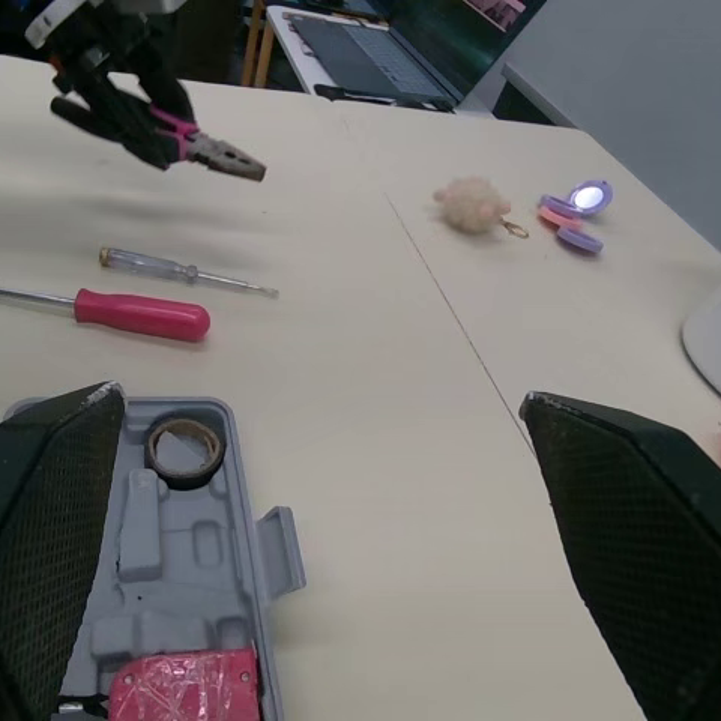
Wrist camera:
### The tool case at (190, 571) should sit in the middle of the final image. Adding canvas is not allowed, only trimming: which side, left or right?
[1] right
[2] left
[1] right

### Suppose the lens faces south horizontally: is the tool case at (190, 571) more to the west or east of the image centre?
[1] east
[2] west
[1] east

